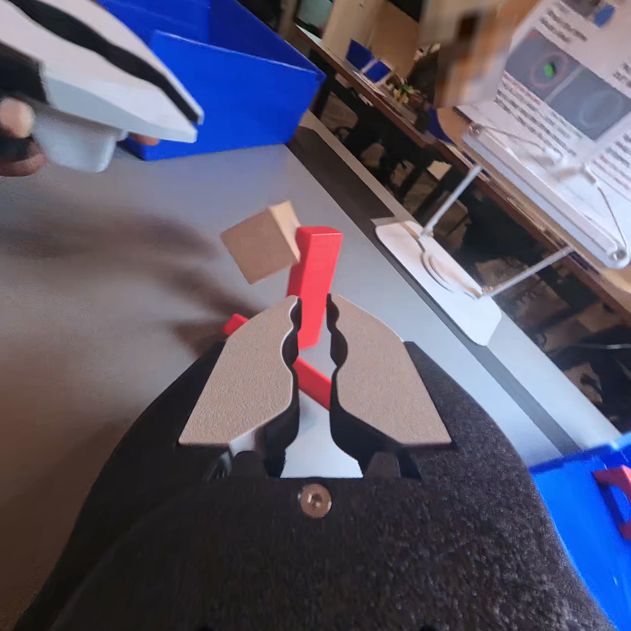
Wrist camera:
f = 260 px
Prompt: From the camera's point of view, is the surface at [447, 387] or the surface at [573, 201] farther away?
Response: surface at [573, 201]

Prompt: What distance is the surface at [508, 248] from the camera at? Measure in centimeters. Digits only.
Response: 158.5

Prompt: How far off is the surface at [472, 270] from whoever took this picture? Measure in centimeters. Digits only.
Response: 213.9

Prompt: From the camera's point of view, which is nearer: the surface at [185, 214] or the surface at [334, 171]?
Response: surface at [185, 214]

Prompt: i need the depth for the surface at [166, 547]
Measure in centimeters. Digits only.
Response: 4.4

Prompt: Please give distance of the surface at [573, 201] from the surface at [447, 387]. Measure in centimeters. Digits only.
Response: 33.0

